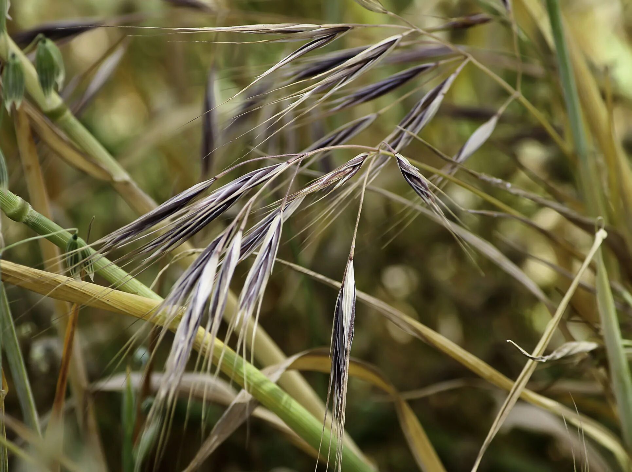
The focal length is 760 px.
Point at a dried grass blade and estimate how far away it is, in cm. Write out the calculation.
Location: (561, 350)
Endpoints: (507, 342), (600, 346)
Size in pixels = sqrt((600 - 507)^2 + (346 - 342)^2) = 93 px
True size ≈ 1.9 cm
Distance = focal length * true size / size in pixels = 760 * 1.9 / 93 = 15.5 cm
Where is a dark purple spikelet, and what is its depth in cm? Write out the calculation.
Location: (382, 87)
Endpoints: (332, 109), (434, 64)
Size in pixels = sqrt((434 - 332)^2 + (109 - 64)^2) = 111 px
True size ≈ 2.4 cm
Distance = focal length * true size / size in pixels = 760 * 2.4 / 111 = 16.4 cm
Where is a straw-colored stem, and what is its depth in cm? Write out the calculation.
Location: (55, 267)
Endpoints: (17, 110), (103, 467)
Size in pixels = sqrt((103 - 17)^2 + (467 - 110)^2) = 367 px
True size ≈ 7.9 cm
Distance = focal length * true size / size in pixels = 760 * 7.9 / 367 = 16.4 cm
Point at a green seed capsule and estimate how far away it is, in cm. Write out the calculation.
Location: (49, 66)
Endpoints: (45, 38), (50, 93)
Size in pixels = sqrt((50 - 45)^2 + (93 - 38)^2) = 55 px
True size ≈ 1.1 cm
Distance = focal length * true size / size in pixels = 760 * 1.1 / 55 = 15.2 cm
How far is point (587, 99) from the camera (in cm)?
18.2
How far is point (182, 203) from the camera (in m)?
0.128
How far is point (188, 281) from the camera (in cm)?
11.8
